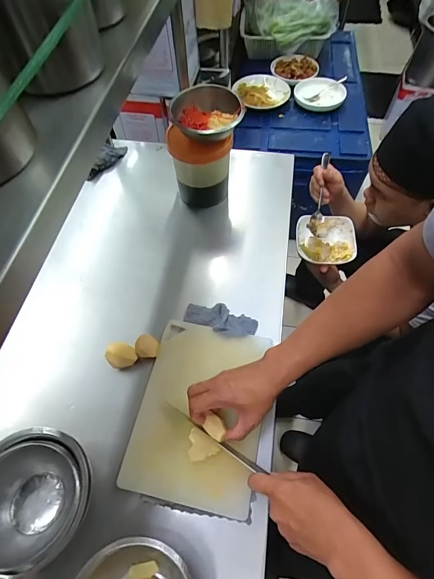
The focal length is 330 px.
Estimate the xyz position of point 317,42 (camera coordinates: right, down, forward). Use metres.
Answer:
(0.482, -1.188, 1.584)

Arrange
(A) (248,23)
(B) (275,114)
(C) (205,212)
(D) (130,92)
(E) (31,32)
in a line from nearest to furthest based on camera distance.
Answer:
(E) (31,32) < (C) (205,212) < (D) (130,92) < (B) (275,114) < (A) (248,23)

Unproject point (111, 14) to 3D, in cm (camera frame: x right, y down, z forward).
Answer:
(-13.9, -36.2, 43.4)

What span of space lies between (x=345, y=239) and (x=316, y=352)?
53.1 centimetres

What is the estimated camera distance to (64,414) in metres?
0.58

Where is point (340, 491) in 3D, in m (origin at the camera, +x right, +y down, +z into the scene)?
(0.187, 0.307, 0.500)

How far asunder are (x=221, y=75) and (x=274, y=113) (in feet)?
0.92

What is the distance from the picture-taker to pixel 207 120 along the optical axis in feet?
2.21

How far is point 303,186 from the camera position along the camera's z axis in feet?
4.99

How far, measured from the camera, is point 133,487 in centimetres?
51.3

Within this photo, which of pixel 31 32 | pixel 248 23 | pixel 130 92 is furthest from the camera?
pixel 248 23

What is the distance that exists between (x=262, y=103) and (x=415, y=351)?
1447mm

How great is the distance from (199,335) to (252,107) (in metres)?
1.25

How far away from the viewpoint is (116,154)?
0.90 meters

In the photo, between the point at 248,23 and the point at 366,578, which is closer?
the point at 366,578

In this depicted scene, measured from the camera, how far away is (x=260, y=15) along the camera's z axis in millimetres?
1637

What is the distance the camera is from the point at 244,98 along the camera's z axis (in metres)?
1.51

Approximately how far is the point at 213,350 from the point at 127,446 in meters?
0.22

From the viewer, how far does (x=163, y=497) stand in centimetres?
51.0

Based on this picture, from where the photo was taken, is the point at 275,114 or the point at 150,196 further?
the point at 275,114

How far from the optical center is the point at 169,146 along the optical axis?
69.0 cm

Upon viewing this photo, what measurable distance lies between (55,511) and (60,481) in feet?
0.13

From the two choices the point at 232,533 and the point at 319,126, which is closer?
the point at 232,533
